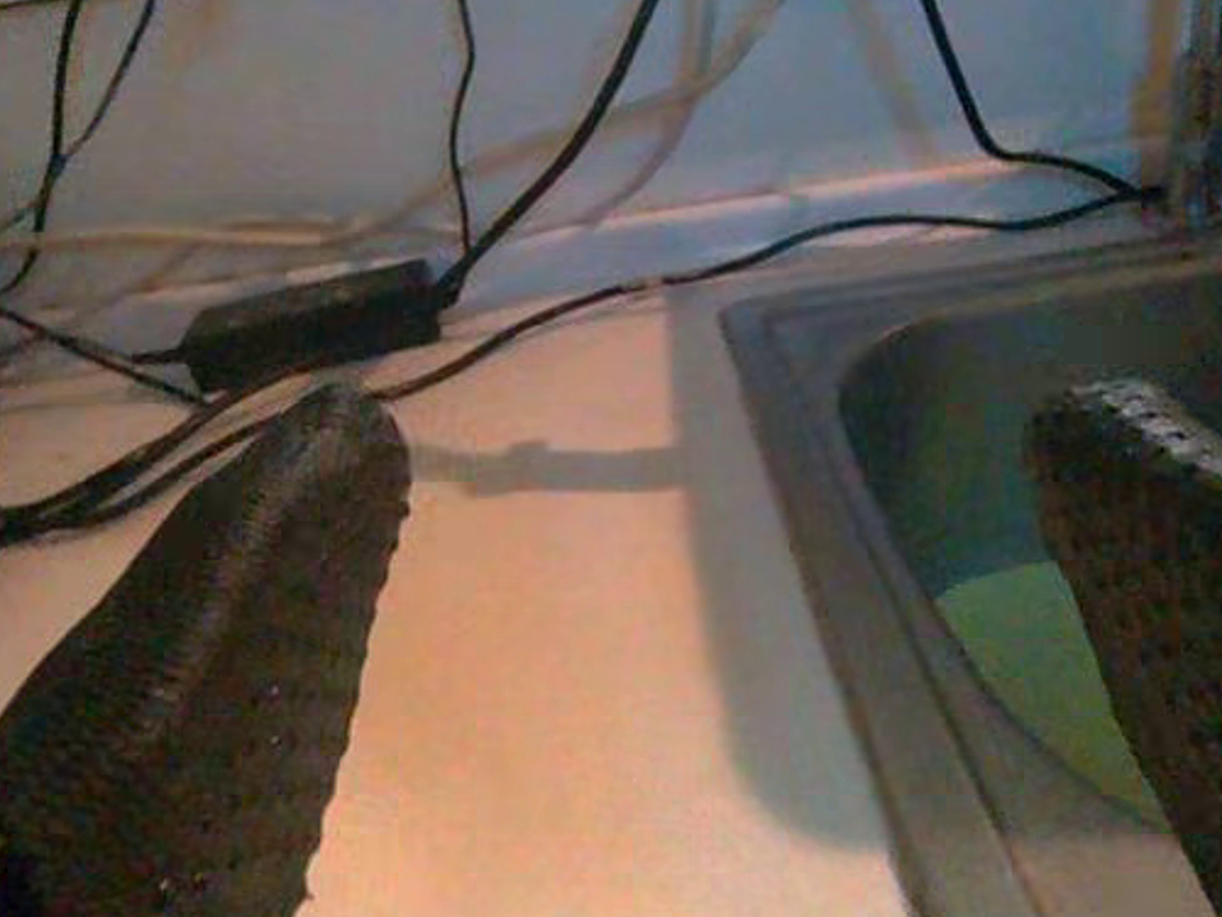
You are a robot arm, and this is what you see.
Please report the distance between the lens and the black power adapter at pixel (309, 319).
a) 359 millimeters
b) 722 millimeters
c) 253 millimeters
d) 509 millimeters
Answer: d
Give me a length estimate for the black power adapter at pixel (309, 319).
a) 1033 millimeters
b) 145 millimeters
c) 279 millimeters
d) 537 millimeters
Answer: b
